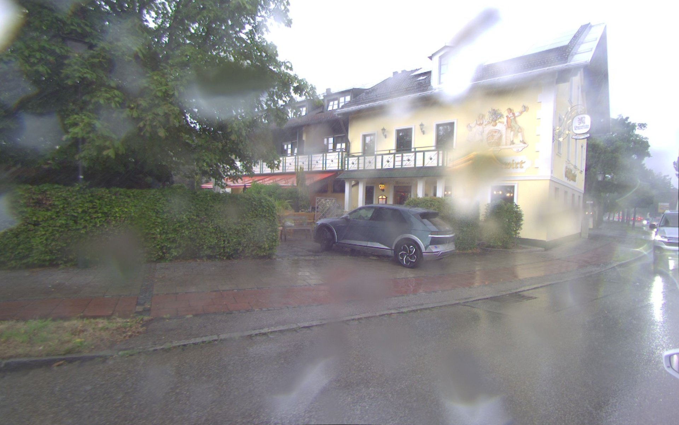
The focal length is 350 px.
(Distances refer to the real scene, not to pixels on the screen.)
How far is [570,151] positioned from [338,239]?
15451 millimetres

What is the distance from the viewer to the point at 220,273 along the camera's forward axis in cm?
848

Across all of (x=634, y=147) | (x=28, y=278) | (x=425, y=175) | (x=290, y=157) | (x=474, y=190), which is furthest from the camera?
(x=634, y=147)

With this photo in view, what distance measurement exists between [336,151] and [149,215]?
13.9 meters

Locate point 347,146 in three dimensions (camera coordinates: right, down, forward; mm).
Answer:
(317, -3911, 20758)

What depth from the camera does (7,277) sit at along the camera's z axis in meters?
6.09

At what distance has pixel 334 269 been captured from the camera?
8215 mm

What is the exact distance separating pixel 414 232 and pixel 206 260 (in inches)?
208

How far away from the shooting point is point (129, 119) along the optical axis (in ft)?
24.2

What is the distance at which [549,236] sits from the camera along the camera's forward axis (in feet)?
48.3

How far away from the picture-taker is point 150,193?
769 cm

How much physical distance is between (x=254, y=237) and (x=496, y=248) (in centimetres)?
920

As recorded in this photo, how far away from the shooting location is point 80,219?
23.2 ft

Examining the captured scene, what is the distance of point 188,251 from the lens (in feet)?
27.8

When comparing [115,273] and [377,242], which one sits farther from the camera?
[377,242]

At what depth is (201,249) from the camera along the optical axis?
8.47m

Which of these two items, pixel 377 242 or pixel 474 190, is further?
pixel 474 190

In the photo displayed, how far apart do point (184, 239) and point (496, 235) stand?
36.3 feet

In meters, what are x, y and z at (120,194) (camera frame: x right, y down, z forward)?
(-4.71, -0.42, 7.39)

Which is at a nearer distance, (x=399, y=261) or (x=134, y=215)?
(x=134, y=215)

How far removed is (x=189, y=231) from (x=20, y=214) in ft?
9.82

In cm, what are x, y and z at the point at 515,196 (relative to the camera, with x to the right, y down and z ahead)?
(739, -75, 1488)

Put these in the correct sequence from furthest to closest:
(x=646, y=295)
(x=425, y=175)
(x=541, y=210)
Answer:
(x=425, y=175)
(x=541, y=210)
(x=646, y=295)
